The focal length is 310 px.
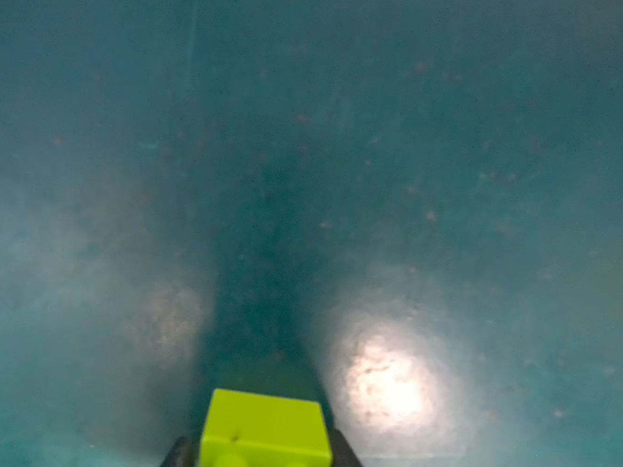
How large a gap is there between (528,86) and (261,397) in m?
0.095

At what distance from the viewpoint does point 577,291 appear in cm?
9.3

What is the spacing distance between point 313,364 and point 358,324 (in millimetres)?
17

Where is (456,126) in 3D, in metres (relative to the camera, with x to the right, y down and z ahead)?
(0.032, -0.022, 0.082)

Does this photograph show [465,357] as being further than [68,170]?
Yes

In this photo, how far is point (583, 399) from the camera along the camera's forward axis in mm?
100

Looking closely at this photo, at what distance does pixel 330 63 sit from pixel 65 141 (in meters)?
0.066

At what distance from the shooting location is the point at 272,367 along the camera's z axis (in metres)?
0.086

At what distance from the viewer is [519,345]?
0.309ft

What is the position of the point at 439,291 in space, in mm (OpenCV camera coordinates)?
(32, 15, 89)

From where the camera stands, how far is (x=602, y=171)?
0.088 metres

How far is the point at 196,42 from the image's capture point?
2.79 inches

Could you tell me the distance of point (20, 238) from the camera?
0.234ft

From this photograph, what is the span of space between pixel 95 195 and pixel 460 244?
0.309 feet

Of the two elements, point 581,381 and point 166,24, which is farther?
point 581,381

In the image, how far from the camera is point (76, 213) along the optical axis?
0.238 feet

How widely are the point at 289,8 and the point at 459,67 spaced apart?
4.0 centimetres

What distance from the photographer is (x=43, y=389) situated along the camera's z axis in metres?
0.079

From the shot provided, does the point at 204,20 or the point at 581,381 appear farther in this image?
the point at 581,381

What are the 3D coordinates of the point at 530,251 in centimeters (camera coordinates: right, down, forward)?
(5.3, 0.5, 9.0)

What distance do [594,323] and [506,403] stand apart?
1.16 inches
